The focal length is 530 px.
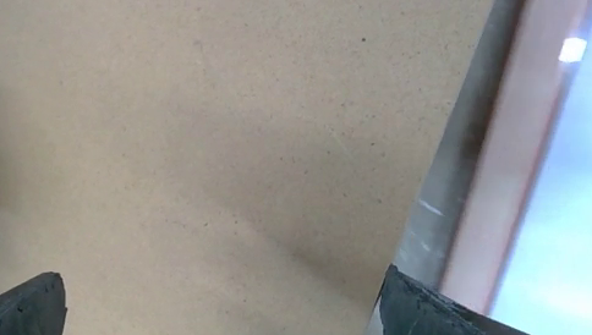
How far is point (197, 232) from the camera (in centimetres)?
20.4

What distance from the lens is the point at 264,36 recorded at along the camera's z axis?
0.587ft

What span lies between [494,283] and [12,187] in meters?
0.238

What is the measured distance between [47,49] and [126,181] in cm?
7.5

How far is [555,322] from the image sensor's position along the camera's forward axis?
0.230m

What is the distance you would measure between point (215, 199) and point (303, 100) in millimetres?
52

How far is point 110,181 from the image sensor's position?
223 millimetres

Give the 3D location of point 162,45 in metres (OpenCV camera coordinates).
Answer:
(-0.052, -0.047, 0.201)

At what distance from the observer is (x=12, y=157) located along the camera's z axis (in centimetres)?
25.9

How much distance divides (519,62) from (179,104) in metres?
0.129

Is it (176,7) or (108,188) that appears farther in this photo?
(108,188)

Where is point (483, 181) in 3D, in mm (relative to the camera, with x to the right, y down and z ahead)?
(75, 6, 226)

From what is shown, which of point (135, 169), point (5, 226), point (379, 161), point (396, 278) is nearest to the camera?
point (396, 278)

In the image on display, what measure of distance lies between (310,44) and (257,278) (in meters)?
0.084

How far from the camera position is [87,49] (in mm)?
221

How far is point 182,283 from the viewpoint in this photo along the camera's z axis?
211mm

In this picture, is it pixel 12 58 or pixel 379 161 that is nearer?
pixel 379 161

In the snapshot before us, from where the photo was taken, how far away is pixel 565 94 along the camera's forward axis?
21.1 cm

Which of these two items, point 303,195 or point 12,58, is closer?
point 303,195

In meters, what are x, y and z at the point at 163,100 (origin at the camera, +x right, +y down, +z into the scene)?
(-0.052, -0.026, 0.204)

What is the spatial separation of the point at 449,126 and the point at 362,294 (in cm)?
8.7

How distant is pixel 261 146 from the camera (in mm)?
185

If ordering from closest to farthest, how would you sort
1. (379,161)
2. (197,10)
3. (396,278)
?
(396,278) → (379,161) → (197,10)
